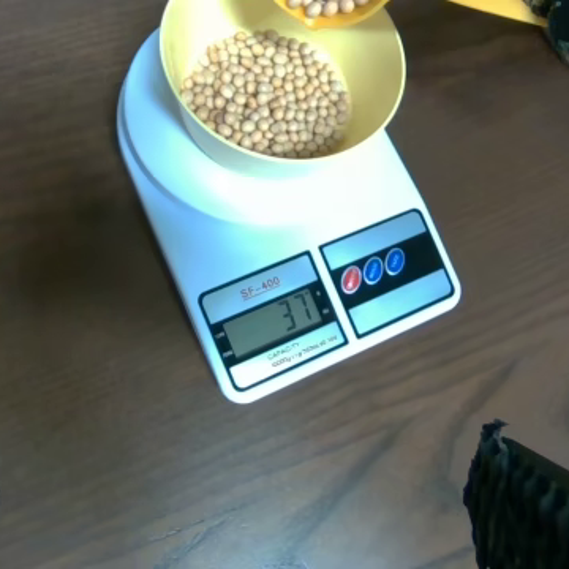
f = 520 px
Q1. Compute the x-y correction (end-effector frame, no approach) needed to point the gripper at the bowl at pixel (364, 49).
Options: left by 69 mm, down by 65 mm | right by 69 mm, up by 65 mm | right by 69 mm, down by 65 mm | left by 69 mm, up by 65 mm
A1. right by 69 mm, up by 65 mm

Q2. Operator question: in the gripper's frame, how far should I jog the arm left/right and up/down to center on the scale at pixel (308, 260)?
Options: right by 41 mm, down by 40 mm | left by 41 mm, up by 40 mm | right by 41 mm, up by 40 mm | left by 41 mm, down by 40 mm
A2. right by 41 mm, down by 40 mm

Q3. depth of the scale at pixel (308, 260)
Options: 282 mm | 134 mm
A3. 282 mm

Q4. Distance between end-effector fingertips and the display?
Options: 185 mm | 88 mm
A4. 185 mm

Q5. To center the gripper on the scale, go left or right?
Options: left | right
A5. right

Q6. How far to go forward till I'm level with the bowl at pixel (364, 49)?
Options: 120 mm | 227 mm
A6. 227 mm

